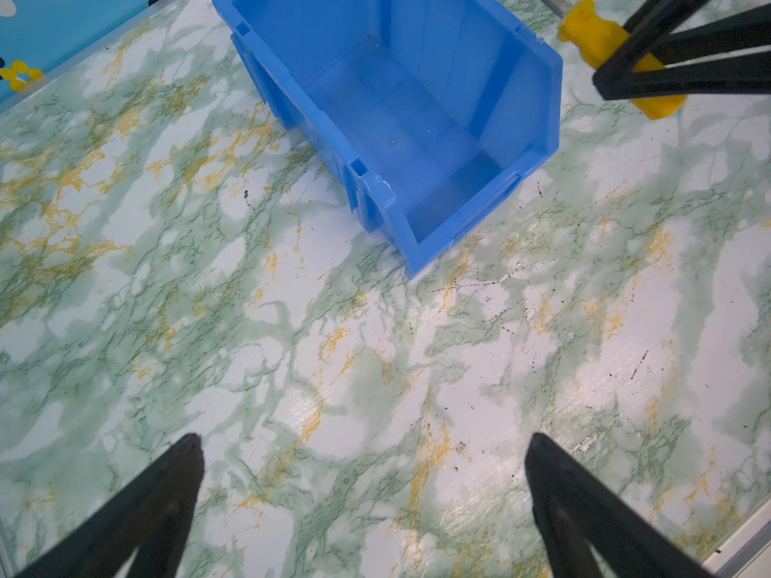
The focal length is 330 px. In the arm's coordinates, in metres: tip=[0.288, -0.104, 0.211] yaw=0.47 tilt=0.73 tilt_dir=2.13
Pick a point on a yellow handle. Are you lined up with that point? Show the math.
Yellow handle: pixel (591, 35)
Spot straight below the gripper: (371, 388)
Error right in the image ≈ 0.109 m
Error up in the image ≈ 0.159 m
Image right, in the arm's axes = (cos(yaw), sin(yaw)) = (cos(0.47), sin(0.47)) = (0.892, 0.453)
Image up, in the arm's axes = (-sin(yaw), cos(yaw)) = (-0.453, 0.892)
Move = error right × image right + error up × image up = 0.109 × (0.892, 0.453) + 0.159 × (-0.453, 0.892) = (0.025, 0.191) m
Target = tip + move = (0.288, -0.104) + (0.025, 0.191) = (0.313, 0.087) m
Distance to move = √(0.025² + 0.191²) = 0.193 m
Lined up (within 0.02 m)? 0.193 ≥ 0.02, so no
